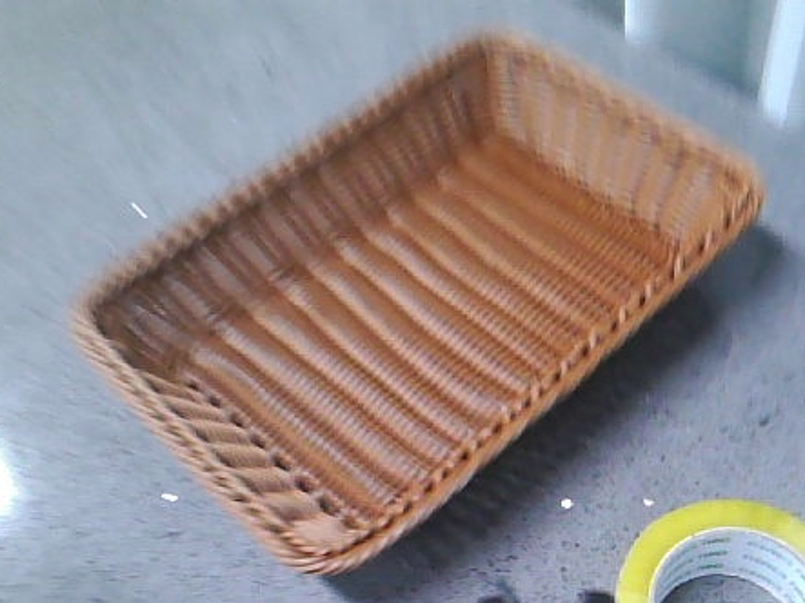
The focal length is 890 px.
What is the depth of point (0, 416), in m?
0.531
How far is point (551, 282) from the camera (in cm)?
54.6
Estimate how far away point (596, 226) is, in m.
0.567
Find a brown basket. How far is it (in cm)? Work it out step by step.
Location: (347, 335)
Edges: (189, 464), (615, 89)
Span in pixels = sqrt((615 - 189)**2 + (464 - 89)**2) = 568 px
Actual span ~ 32.6 cm
Depth = focal length * actual span / span in pixels = 890 * 32.6 / 568 = 51.1 cm
